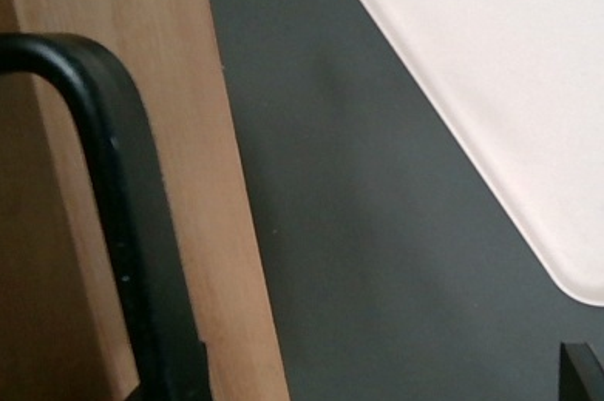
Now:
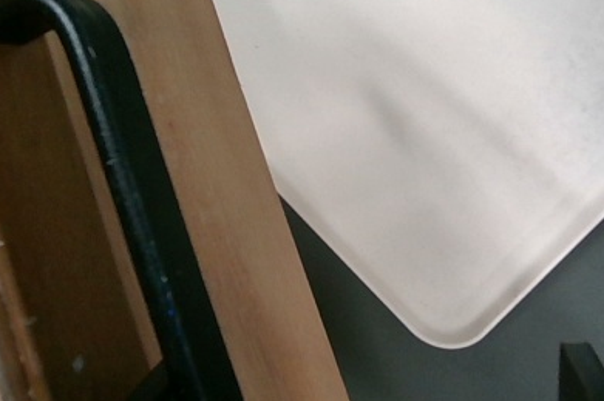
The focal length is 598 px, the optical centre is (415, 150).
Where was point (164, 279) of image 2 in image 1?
moved
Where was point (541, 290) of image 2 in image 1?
out of view
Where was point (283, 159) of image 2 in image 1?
[444, 72]
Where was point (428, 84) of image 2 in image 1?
out of view
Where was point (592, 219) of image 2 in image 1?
out of view
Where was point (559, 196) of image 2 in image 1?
out of view
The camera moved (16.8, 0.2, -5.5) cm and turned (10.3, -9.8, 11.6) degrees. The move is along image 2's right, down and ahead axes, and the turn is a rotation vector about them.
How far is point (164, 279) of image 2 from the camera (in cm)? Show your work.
Same point in image 1: it moved, so can't triangulate
Depth ~ 12.0 cm
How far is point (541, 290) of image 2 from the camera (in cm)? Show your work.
Same point in image 1: out of view, so can't triangulate
Depth ~ 36.5 cm
